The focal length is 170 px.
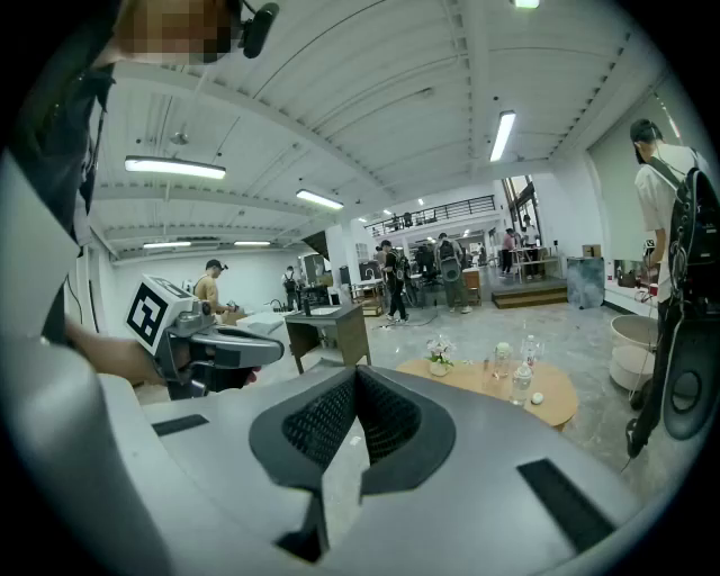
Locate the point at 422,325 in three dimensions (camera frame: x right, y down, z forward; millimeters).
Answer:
(1074, 712, 2757)

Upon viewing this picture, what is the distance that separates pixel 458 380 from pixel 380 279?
12.393 ft

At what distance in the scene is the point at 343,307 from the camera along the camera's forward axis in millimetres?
1776

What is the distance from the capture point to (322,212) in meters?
4.129

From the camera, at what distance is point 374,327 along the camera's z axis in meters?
3.100

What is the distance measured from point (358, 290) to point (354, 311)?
2.820 metres

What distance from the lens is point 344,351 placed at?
1495mm

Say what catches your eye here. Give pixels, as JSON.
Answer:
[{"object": "table", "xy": [555, 396]}]

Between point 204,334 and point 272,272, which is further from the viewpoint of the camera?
point 272,272

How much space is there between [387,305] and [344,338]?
2.940 meters

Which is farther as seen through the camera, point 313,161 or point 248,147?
point 313,161

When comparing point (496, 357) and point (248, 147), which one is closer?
point (496, 357)

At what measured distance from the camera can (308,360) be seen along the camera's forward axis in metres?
2.212

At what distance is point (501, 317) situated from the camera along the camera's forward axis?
2207 millimetres

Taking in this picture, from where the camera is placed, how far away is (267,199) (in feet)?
9.662

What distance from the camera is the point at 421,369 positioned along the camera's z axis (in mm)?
949

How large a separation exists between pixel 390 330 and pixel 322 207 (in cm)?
325.6

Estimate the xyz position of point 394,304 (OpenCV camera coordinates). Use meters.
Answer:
(0.687, 0.401, 3.297)
